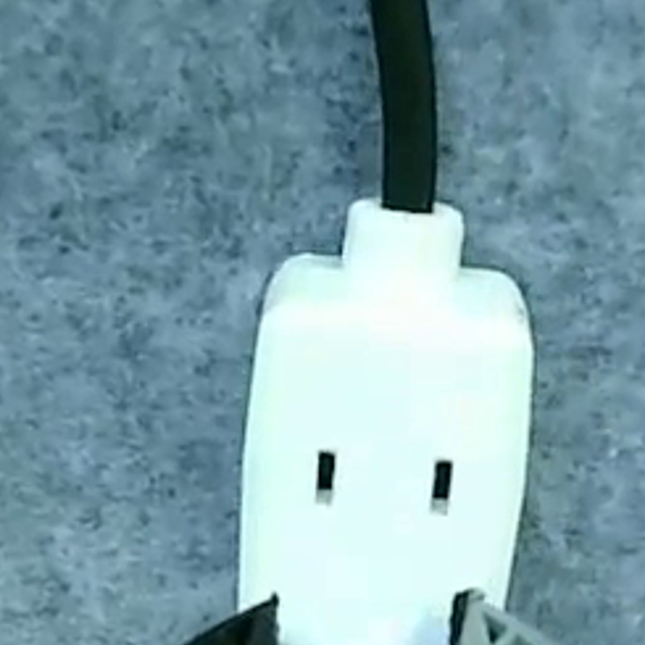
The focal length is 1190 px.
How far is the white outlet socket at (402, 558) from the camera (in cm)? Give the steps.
Real span: about 3.0 cm
Endpoints: (242, 550), (512, 565)
Span in the image = sqrt((512 - 242)^2 + (565 - 550)^2) = 270 px
Distance from the camera = focal length * real span / span in the image = 1190 * 3.0 / 270 = 13.2 cm
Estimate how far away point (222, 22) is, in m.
0.109
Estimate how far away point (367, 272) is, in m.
0.118
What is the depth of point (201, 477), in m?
0.137
